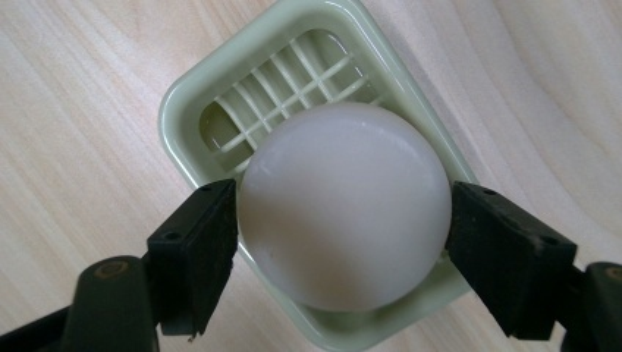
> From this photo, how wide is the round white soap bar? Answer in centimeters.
Something like 5.2 centimetres.
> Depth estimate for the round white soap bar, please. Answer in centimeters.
Estimated at 7.6 centimetres.
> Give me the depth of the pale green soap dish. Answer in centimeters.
That's 12.4 centimetres.
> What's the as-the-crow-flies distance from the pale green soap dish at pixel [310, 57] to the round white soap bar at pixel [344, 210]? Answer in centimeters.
Around 7.3 centimetres.
